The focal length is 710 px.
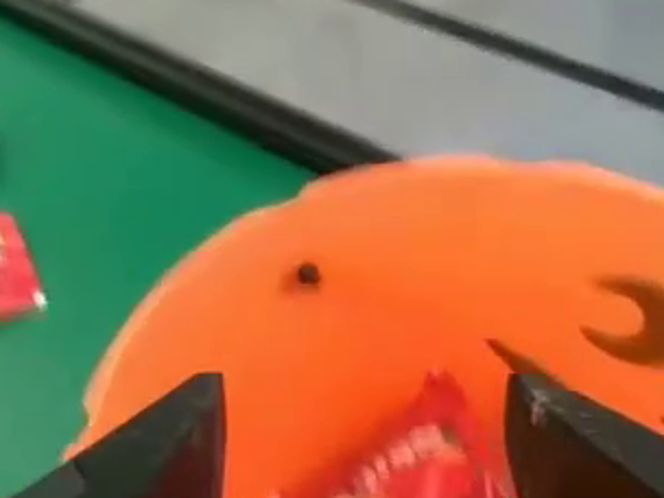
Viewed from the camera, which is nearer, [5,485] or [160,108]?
[5,485]

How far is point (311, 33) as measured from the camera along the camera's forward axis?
1826mm

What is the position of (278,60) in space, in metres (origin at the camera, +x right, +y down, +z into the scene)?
(-0.133, -0.460, 1.765)

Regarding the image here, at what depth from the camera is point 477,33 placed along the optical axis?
182.0 cm

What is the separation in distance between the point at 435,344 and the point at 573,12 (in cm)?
184.2

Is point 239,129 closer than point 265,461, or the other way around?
point 265,461

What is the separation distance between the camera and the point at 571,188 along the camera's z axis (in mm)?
185

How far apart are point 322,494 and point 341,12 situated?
5.855 ft

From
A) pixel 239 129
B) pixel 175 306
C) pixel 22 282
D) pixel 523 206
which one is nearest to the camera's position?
pixel 175 306

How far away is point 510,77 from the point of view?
1712 mm

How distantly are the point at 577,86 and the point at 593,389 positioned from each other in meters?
1.60

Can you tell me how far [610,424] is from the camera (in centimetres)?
8.5

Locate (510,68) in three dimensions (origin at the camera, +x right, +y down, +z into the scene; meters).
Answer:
(0.418, -0.424, 1.729)

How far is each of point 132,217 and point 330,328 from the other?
17.8 cm

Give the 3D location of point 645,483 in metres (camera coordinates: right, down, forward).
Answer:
(0.031, 0.024, 0.071)

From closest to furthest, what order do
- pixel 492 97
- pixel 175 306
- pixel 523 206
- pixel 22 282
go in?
pixel 175 306 → pixel 523 206 → pixel 22 282 → pixel 492 97

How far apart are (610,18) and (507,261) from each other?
1.86m

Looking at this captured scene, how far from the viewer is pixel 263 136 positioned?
385 mm

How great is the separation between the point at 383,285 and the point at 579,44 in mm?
1753

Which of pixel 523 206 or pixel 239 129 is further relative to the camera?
pixel 239 129

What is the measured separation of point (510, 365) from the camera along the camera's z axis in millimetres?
233

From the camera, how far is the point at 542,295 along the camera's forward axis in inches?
8.36

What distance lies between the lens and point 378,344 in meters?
0.23
